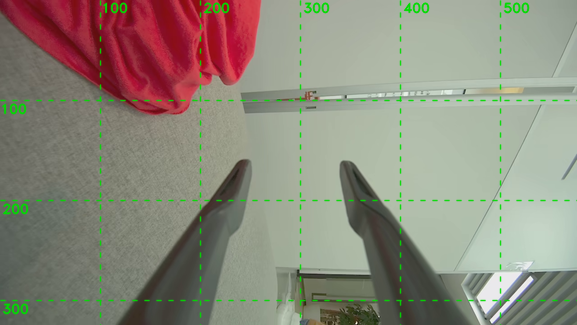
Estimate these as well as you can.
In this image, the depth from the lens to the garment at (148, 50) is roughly 120 mm.
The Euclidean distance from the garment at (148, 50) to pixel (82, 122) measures 60 mm.
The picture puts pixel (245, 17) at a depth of 167 mm.
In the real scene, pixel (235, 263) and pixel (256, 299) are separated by 172 mm, point to point.
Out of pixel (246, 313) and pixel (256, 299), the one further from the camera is pixel (256, 299).
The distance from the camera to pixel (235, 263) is 334 mm.
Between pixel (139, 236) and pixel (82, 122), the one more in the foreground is pixel (82, 122).
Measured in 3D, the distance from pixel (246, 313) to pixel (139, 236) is 306 mm.
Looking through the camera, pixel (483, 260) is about 1048 mm away.
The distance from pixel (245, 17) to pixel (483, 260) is 1480 mm.
